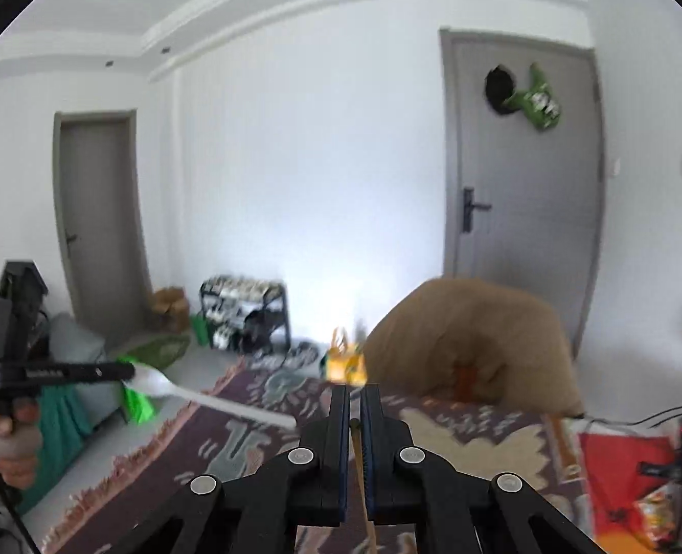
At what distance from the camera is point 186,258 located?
2.40 m

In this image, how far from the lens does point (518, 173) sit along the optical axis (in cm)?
133.8

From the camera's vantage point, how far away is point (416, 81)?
139.9cm

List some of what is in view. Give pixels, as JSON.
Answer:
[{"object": "thin chopstick", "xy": [370, 539]}, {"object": "white fork", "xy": [231, 408]}]

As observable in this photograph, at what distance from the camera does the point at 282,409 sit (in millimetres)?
527

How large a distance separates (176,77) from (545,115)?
258.2cm

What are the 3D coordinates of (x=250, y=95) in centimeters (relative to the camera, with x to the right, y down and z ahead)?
(-59.3, -120.8, 177.4)

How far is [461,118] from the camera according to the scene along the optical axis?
1.37 m

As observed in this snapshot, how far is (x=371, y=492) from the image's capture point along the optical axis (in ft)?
0.21

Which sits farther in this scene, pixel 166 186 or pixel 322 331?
pixel 166 186

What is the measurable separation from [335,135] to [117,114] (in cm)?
189.0

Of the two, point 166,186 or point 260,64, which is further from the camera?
point 166,186

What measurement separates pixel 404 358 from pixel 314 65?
171.3cm

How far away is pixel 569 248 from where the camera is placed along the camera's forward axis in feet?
4.33

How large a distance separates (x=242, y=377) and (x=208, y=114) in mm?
2054

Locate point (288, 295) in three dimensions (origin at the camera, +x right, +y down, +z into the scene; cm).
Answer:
(-35.3, 11.8, 208.9)

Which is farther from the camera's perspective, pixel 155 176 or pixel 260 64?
pixel 155 176

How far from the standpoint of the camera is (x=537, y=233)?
1.38 metres
